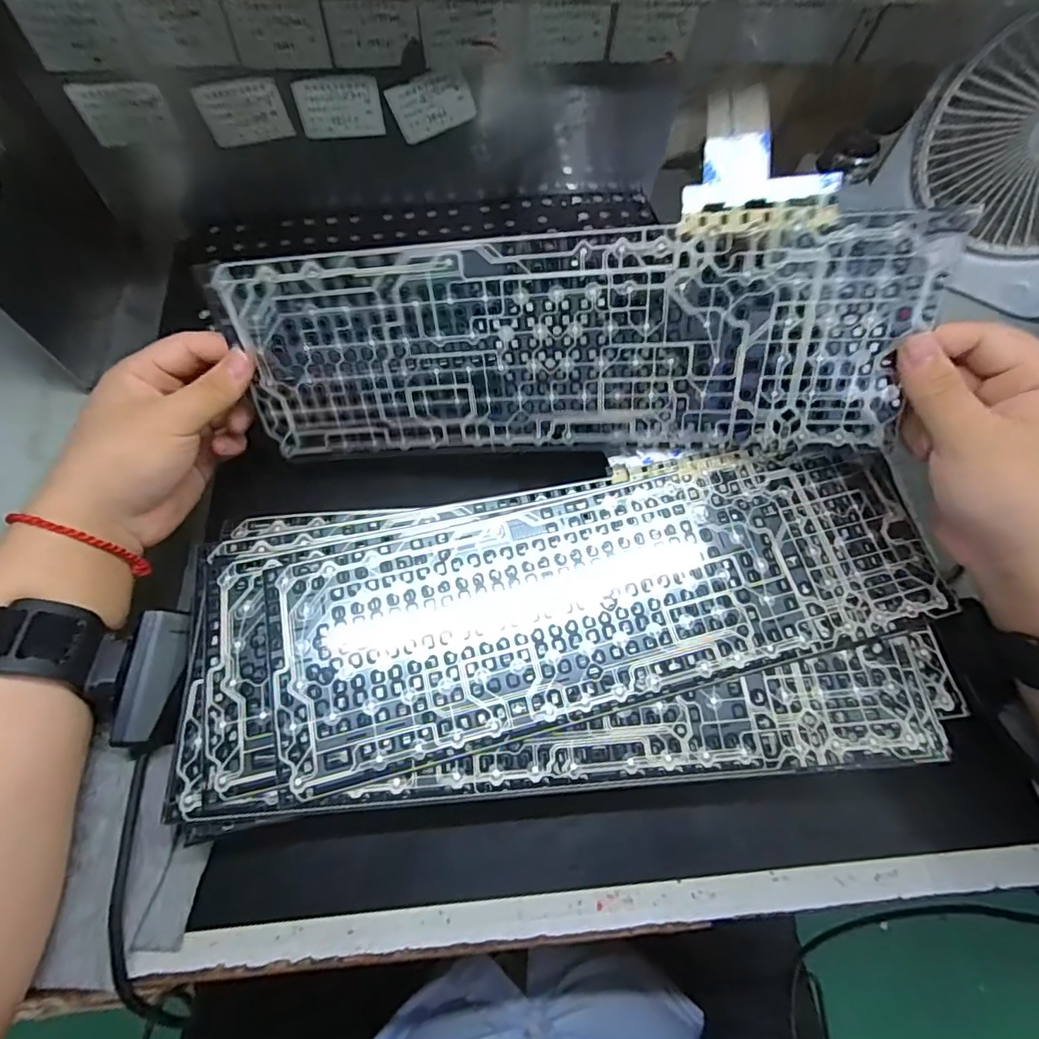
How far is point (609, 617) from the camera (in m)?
0.280
